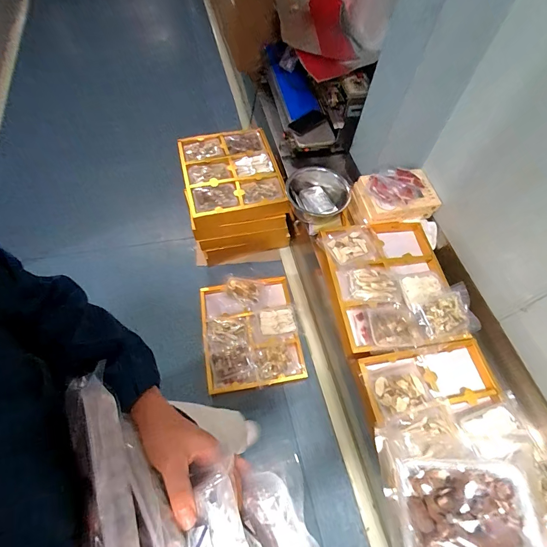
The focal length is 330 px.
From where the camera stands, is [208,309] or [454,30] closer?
[454,30]

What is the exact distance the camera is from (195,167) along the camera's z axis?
128.9 cm

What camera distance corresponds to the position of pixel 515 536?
316mm

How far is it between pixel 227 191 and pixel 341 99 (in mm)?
562

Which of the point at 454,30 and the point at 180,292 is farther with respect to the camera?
the point at 180,292

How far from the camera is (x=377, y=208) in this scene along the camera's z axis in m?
1.078

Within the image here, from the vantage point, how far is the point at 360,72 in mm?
1228

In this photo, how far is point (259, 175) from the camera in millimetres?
1287

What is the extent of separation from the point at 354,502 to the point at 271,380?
19.79 inches

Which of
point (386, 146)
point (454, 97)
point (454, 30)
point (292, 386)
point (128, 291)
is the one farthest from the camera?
point (128, 291)

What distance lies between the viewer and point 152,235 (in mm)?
1530

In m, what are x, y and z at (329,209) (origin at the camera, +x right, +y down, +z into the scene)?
(0.210, -0.241, 1.219)

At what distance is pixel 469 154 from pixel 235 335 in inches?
40.19

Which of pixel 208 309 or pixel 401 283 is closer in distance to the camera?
pixel 401 283

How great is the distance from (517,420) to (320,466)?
65.0 cm

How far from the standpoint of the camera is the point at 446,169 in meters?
1.088

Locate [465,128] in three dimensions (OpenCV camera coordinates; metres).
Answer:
(0.592, -0.447, 1.006)

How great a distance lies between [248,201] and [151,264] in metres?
0.635

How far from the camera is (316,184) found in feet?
4.100

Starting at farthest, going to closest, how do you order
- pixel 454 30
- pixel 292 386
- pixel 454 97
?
pixel 292 386, pixel 454 97, pixel 454 30

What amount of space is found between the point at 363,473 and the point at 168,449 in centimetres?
108.2

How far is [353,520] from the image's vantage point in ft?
3.596

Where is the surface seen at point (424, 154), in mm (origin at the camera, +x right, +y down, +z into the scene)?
(512, -404, 1104)
